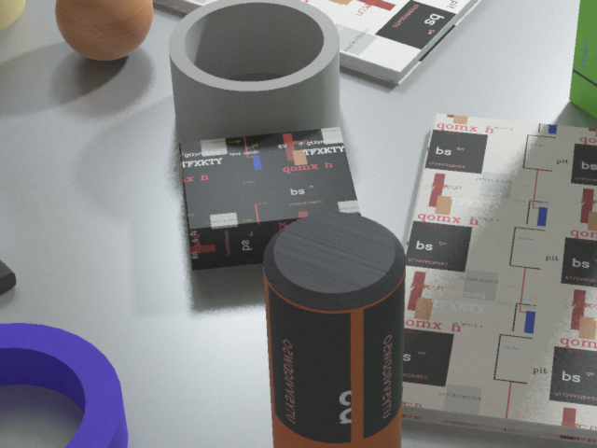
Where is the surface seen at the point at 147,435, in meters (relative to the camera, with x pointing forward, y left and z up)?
(0.672, 0.067, -0.094)

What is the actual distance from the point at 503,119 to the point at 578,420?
0.217 meters

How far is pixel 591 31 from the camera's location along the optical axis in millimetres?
810

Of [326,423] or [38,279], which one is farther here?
[38,279]

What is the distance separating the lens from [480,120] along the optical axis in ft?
2.702

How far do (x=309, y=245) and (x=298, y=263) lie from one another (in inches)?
0.43

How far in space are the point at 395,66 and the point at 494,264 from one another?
0.566 feet

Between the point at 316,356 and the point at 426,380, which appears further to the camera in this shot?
the point at 426,380

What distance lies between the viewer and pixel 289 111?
79.8cm

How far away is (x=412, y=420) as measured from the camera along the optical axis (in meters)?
0.674

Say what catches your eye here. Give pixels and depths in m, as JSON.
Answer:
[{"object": "box", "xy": [259, 190], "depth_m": 0.755}]

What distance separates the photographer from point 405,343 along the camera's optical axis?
2.290ft

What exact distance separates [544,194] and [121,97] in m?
0.250

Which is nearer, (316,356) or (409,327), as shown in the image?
(316,356)

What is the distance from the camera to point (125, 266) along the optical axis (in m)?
0.756

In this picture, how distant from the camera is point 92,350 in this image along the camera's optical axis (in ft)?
2.228

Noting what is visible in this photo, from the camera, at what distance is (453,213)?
766 millimetres

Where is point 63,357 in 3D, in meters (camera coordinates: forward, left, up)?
(0.676, 0.105, -0.059)
